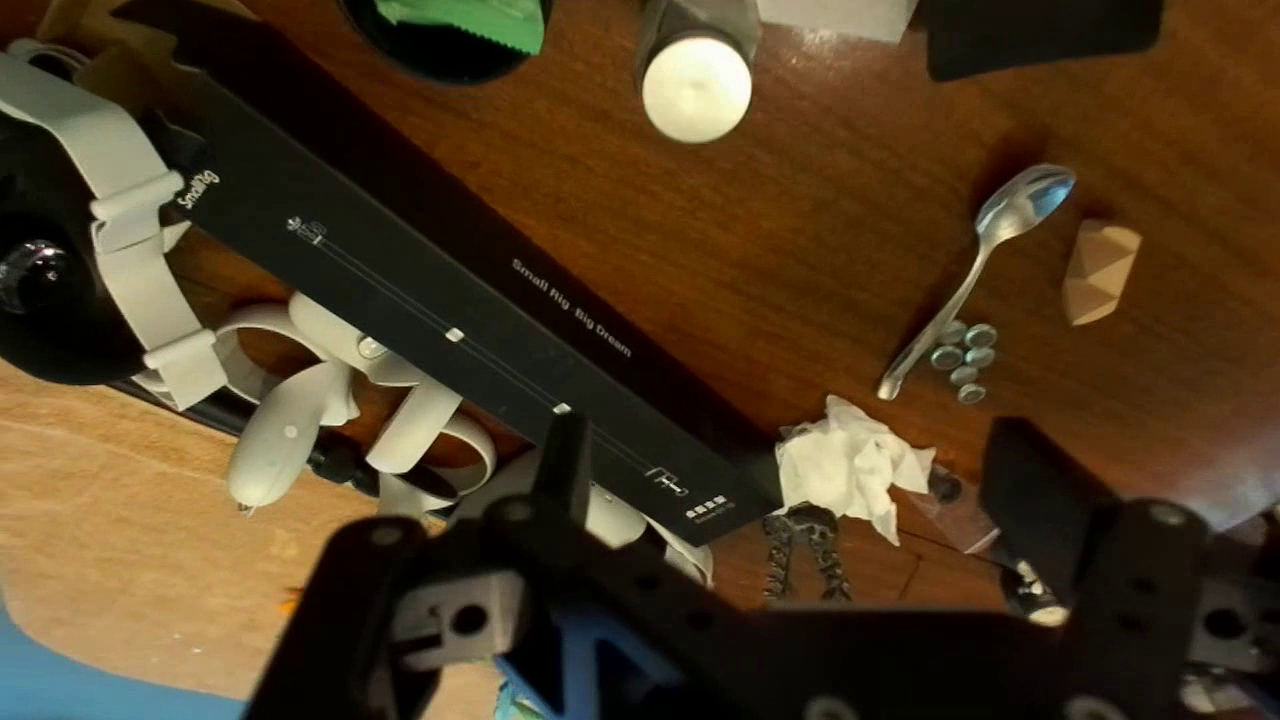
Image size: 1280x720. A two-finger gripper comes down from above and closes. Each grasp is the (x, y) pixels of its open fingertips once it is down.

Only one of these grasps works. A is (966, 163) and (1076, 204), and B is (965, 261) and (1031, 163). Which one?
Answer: A

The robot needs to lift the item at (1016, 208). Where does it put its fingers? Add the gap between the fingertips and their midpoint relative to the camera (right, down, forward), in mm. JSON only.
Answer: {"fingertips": [[945, 198], [1046, 230]], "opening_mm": 69, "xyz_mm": [206, -87, 430]}

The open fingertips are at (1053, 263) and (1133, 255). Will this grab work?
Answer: Yes

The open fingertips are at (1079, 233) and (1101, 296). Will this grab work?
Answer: No

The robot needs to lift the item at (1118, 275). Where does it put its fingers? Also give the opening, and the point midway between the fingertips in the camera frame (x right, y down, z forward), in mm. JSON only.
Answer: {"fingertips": [[1040, 273], [1142, 259]], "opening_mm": 58, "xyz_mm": [275, -60, 454]}

